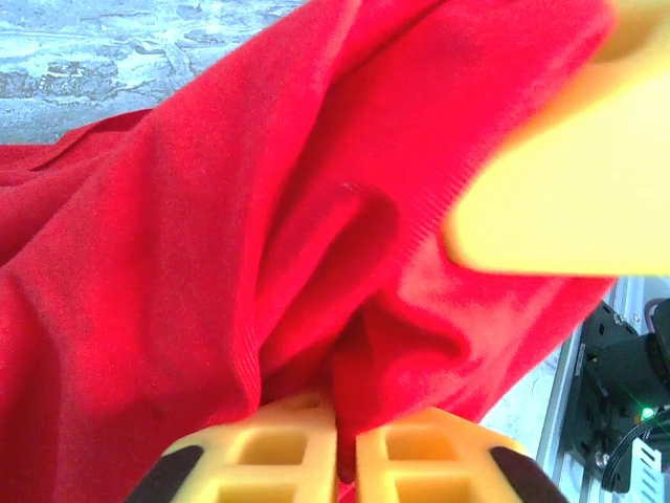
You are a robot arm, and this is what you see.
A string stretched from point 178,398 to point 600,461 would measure 16.1 inches.
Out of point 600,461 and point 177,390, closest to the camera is point 177,390.
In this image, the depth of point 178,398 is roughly 3.1 inches.
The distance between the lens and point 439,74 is 2.1 inches.
